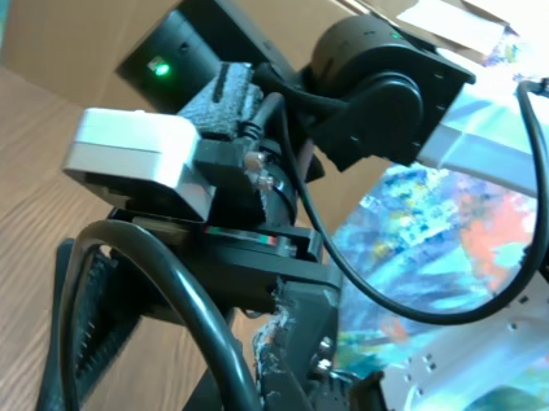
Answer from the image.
Input: Depth of the surface at <393, 188> from the viewer?
(A) 94.9 cm
(B) 174.6 cm
Output: (A)
Input: Depth-wise, which is further back, the surface at <322, 326> or the surface at <349, 261>?
(A) the surface at <322, 326>
(B) the surface at <349, 261>
Output: (B)
Input: what's the real distance the surface at <351, 48> to the surface at <260, 48>
(A) 3.2 cm
(B) 4.6 cm
Output: (B)
Input: I need to know if the surface at <46, 327> is closer than 20 cm to the camera.
(A) Yes
(B) No
Output: (B)
Input: Tell me how far into the scene the surface at <306, 20> sits, measured from the camera.
(A) 75.4 cm
(B) 37.4 cm
Output: (A)
